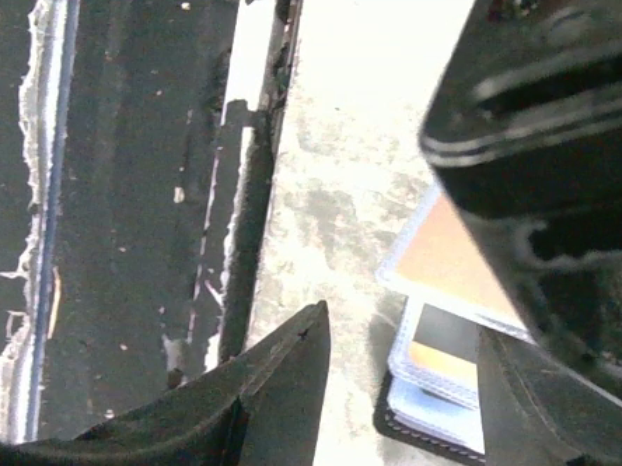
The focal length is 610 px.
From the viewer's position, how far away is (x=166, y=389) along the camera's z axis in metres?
0.204

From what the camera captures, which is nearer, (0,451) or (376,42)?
(0,451)

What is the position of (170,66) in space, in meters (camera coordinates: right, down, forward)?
(-0.040, -0.049, 0.188)

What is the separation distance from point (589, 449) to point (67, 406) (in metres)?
0.197

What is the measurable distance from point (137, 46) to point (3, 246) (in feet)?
0.256

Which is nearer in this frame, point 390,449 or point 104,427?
point 104,427

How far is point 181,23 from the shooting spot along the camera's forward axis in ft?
0.606

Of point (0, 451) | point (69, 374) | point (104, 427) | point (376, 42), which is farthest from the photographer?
point (69, 374)

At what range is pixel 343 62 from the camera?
0.170 meters

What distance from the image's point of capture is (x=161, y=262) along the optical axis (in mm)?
198

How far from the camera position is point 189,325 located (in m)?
0.198

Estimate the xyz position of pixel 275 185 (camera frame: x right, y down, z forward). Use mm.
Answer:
(-10, -14, 182)

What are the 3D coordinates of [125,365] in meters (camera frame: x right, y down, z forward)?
(-0.058, 0.043, 0.208)

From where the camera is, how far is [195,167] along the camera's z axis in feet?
0.623

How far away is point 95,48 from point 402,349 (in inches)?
5.00

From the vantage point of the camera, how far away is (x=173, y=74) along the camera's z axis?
18.8 centimetres

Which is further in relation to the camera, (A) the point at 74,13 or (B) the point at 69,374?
(B) the point at 69,374

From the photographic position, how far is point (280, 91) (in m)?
0.178

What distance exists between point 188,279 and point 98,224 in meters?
0.034

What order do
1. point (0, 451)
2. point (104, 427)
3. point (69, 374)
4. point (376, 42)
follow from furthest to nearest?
point (69, 374), point (376, 42), point (104, 427), point (0, 451)

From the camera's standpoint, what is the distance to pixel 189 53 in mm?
185

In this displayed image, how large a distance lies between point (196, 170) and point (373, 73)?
0.060m
